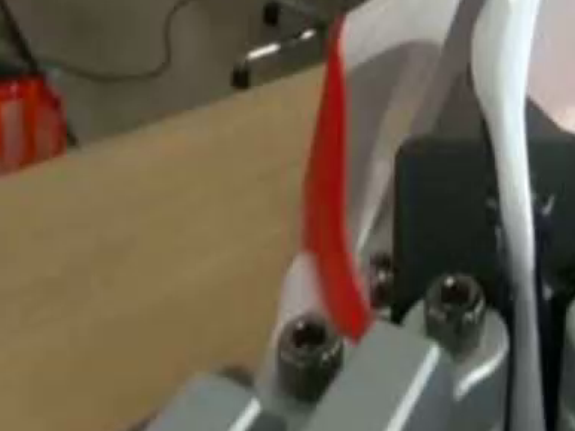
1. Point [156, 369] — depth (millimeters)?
The depth is 600 mm.
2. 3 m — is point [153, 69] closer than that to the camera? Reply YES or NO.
YES
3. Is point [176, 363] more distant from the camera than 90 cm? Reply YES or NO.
NO
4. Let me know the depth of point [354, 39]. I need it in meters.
Maybe 0.368 m.
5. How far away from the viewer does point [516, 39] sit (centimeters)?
About 12.1 cm.
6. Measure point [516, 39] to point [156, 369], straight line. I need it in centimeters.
About 51.0 cm.
